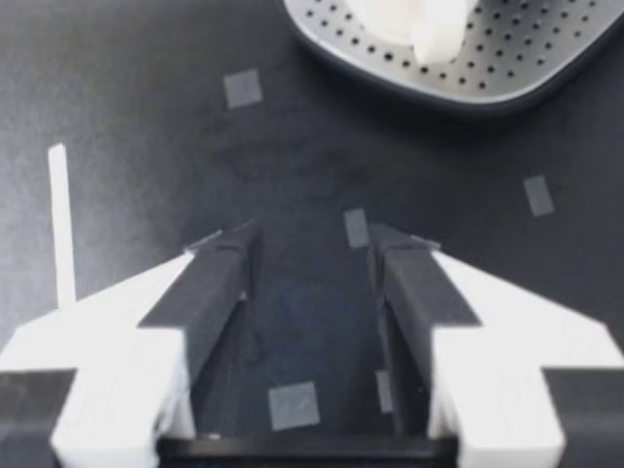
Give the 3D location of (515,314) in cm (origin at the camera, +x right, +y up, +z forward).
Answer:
(2.5, -0.9, 7.4)

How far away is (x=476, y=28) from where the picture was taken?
0.29m

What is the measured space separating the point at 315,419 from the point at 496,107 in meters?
0.17

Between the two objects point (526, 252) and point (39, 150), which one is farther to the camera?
point (39, 150)

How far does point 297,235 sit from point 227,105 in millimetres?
83

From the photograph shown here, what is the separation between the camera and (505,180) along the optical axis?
0.30 metres

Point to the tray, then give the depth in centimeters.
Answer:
(526, 58), 28.3 centimeters

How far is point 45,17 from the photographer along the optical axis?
36.4 cm

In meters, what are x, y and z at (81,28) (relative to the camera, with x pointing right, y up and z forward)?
(-0.132, 0.124, 0.359)

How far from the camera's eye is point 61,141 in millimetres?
344

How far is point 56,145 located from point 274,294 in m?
0.15

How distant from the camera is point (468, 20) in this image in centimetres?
29.1

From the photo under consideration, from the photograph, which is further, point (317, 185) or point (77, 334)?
point (317, 185)

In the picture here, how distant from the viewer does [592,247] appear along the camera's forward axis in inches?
11.51

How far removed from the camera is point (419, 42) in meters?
0.27

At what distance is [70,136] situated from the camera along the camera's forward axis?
1.130 feet

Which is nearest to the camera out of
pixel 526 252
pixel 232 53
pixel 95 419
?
pixel 95 419

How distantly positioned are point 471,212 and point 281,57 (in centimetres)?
13.2
